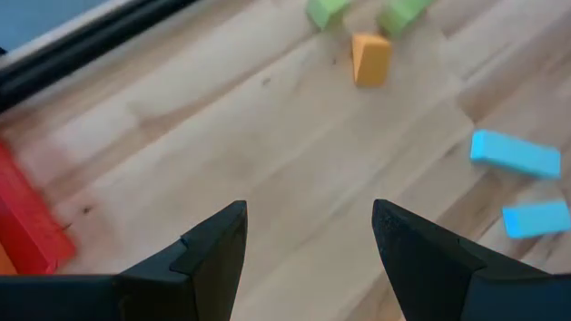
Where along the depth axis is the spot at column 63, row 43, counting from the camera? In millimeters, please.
roughly 249 mm
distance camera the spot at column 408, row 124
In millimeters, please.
roughly 299 mm
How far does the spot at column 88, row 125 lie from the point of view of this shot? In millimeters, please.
roughly 256 mm
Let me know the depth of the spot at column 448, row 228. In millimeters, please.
roughly 287 mm
